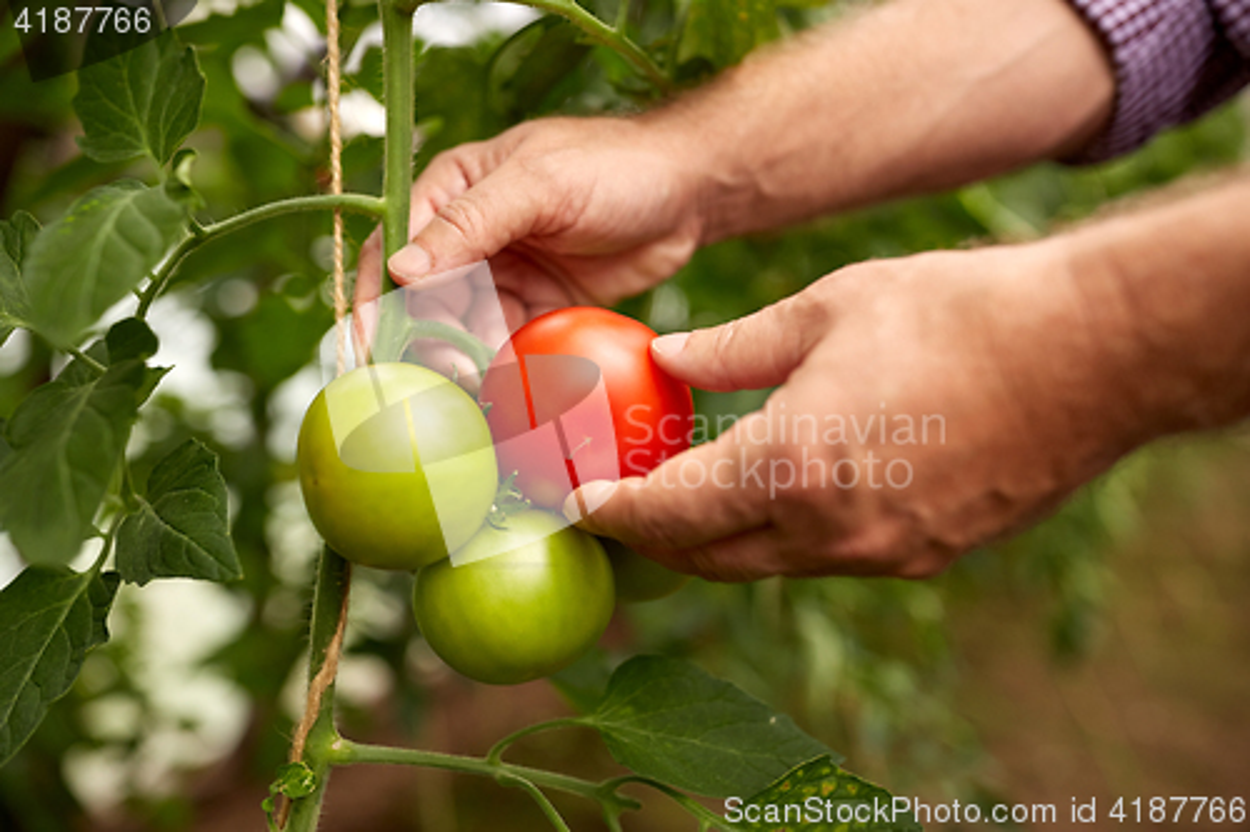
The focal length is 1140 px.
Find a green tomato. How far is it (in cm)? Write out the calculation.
Pixel: (396, 465)
Edge pixels: (363, 368), (426, 563)
Apparent size = √((426 - 363)² + (563 - 368)²) = 205 px
Real size ≈ 6.7 cm
Depth = focal length × real size / apparent size = 1140 × 6.7 / 205 = 37.3 cm
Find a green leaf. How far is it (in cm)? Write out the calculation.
Pixel: (696, 730)
Edge pixels: (601, 703), (831, 753)
Apparent size = √((831 - 601)² + (753 - 703)²) = 235 px
Real size ≈ 8.8 cm
Depth = focal length × real size / apparent size = 1140 × 8.8 / 235 = 42.7 cm
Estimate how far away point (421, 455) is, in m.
0.373
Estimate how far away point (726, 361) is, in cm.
42.2
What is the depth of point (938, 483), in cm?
38.3
